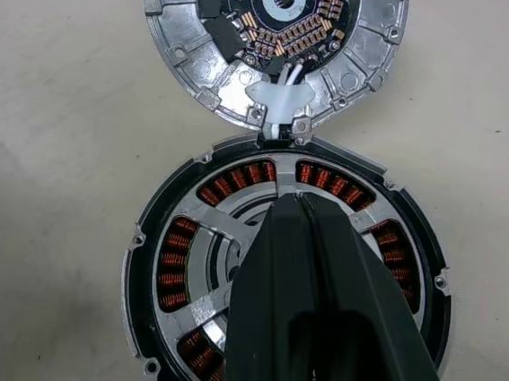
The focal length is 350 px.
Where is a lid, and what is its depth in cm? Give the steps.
Location: (276, 38)
Edges: (156, 44), (399, 44)
Span in pixels = 399 - 156 = 243 px
Physical span ≈ 8.3 cm
Depth = focal length × physical span / span in pixels = 350 × 8.3 / 243 = 12.0 cm
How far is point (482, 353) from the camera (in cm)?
11.7
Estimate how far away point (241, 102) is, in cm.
11.7
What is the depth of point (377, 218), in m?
0.113
